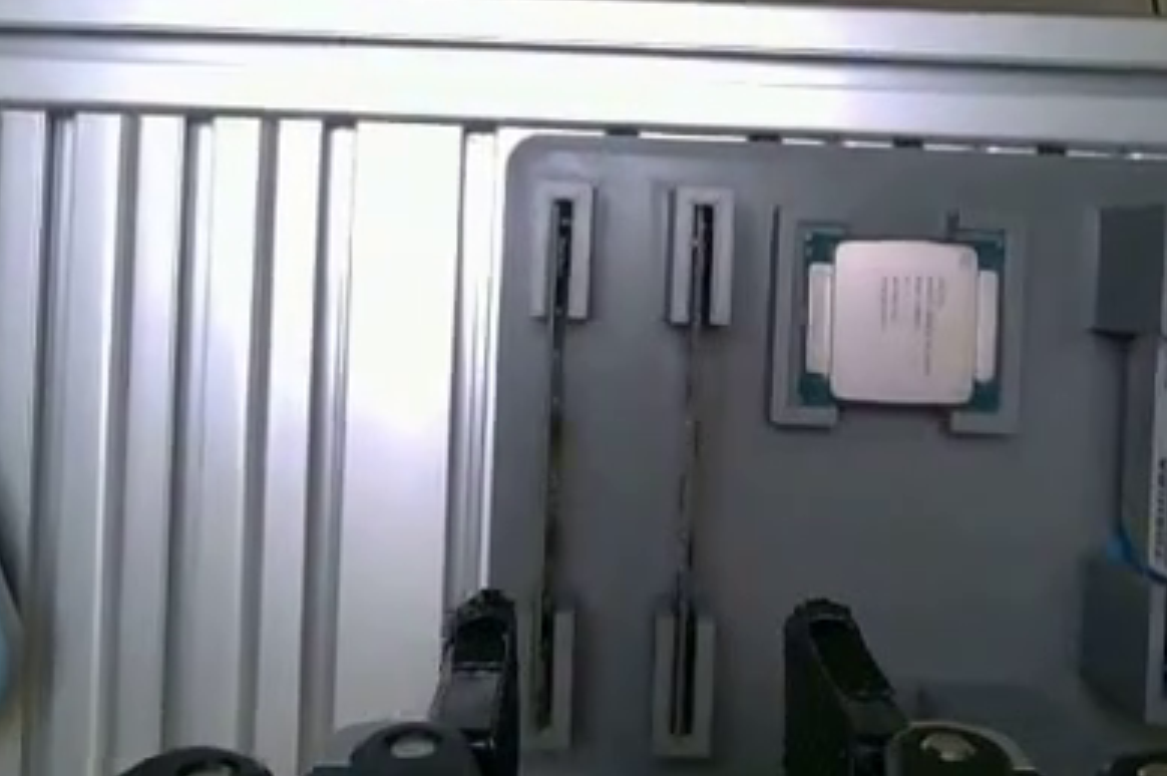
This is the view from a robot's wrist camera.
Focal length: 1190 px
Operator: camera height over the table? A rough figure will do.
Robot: The camera is at 328mm.
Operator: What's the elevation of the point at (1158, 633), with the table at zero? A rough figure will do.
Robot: Its height is 43mm.
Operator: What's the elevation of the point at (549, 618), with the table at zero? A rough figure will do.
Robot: Its height is 18mm.
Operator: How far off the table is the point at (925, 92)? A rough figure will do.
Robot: It's 0mm up.
